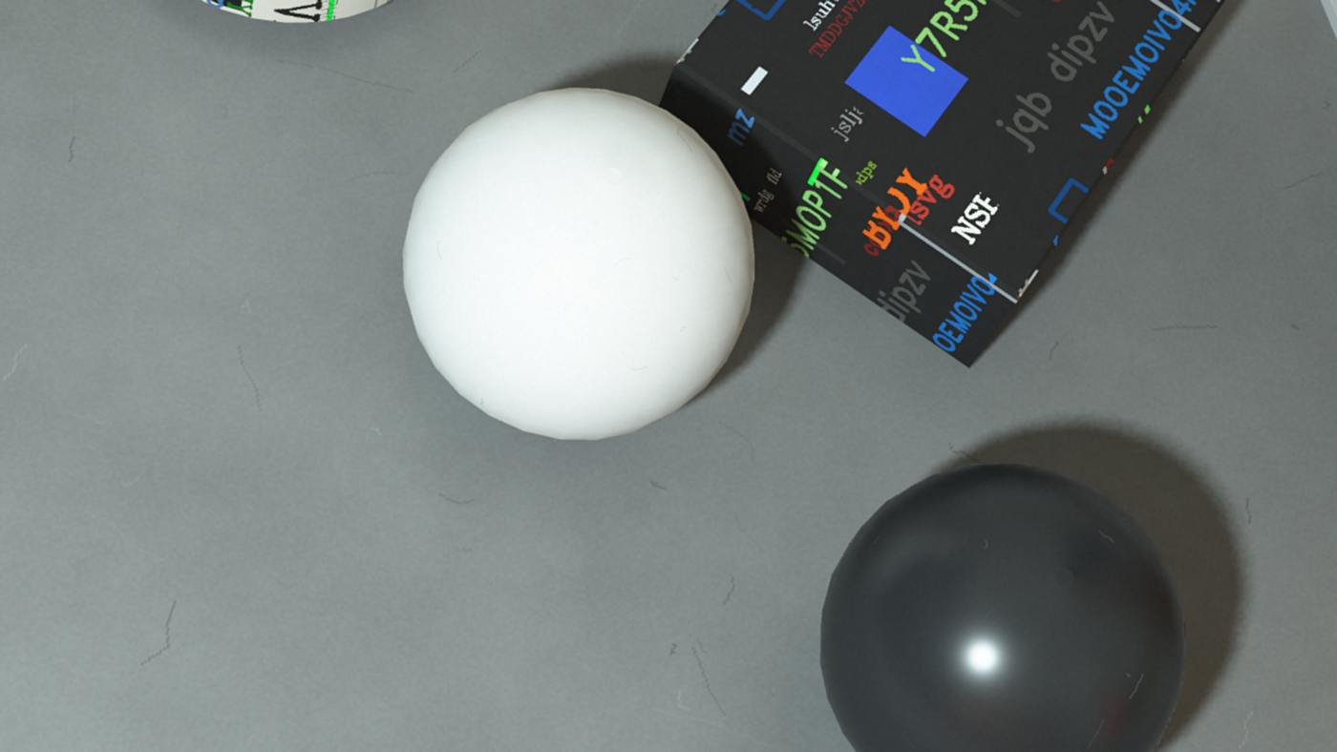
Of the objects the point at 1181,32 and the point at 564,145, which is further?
the point at 1181,32

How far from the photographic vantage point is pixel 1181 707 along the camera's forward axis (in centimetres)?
43.7

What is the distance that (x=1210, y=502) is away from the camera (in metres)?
0.456

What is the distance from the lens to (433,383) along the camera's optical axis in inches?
17.09

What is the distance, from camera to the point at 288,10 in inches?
17.66

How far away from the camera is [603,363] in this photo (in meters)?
0.394

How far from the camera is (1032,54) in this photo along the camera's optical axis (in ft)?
1.496

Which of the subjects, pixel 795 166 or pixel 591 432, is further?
pixel 795 166

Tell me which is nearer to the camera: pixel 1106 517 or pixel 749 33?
pixel 1106 517

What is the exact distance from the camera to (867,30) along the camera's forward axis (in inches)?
17.75

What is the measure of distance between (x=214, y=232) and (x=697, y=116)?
85 millimetres

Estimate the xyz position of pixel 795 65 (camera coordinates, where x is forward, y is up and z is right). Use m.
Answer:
(0.444, 0.054, 0.022)

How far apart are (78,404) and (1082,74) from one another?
18.2cm

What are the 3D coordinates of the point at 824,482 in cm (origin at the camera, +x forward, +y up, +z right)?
(44.2, -1.8, 2.7)

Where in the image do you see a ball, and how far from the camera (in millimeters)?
[579, 263], 389 millimeters

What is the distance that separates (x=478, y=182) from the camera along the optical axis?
0.396 m

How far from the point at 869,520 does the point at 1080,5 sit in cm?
11.6
